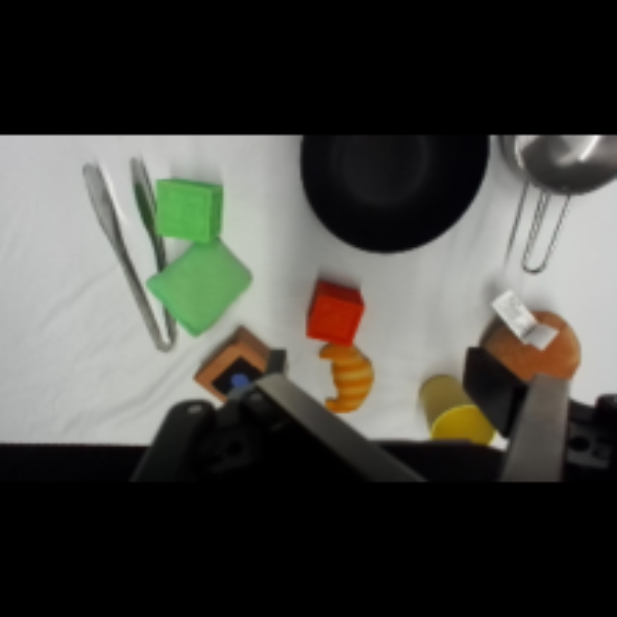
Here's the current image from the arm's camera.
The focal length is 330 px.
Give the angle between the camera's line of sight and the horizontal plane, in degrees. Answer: 69 degrees.
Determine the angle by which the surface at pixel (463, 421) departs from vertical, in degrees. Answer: 58 degrees.
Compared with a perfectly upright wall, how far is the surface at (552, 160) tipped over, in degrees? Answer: 79 degrees.
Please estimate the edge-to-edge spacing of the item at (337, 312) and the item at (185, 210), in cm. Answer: 12.6cm.
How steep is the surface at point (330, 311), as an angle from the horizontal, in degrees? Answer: 3 degrees.
